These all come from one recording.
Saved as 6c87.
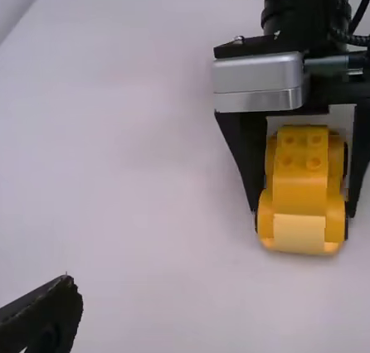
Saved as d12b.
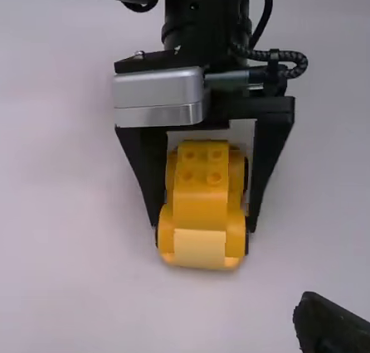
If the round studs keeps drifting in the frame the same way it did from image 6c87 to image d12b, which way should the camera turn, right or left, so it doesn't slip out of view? left
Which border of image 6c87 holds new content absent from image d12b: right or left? left
